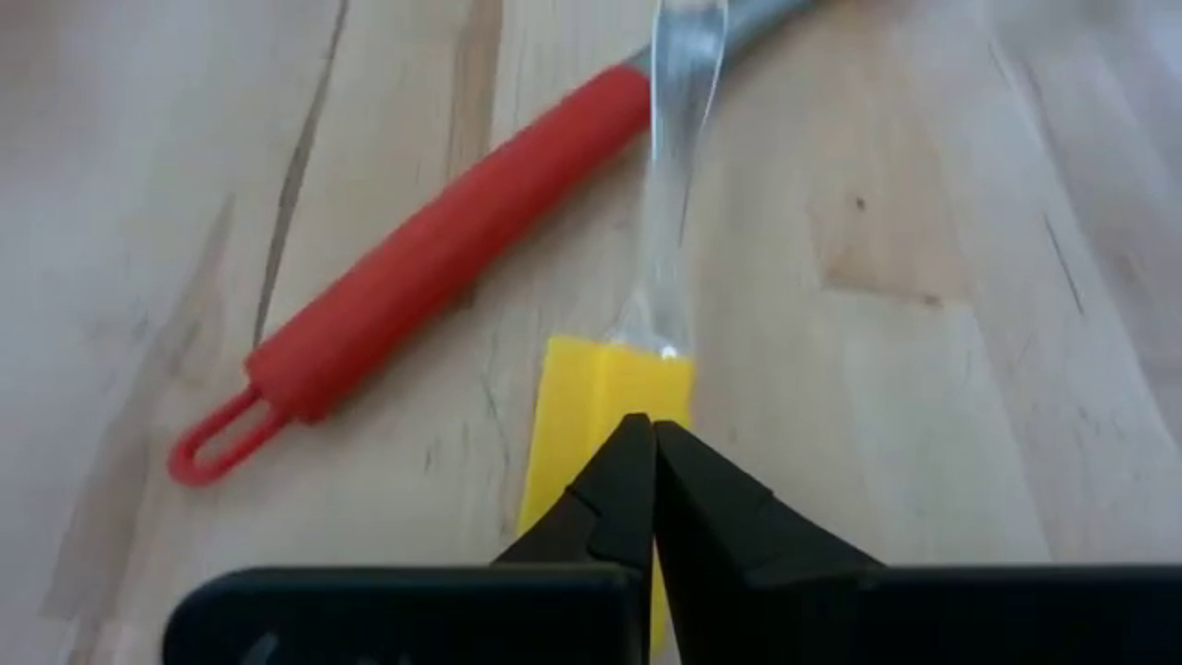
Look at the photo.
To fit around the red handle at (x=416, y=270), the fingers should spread 1.8 cm.
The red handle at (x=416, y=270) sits 12.1 cm from the camera.
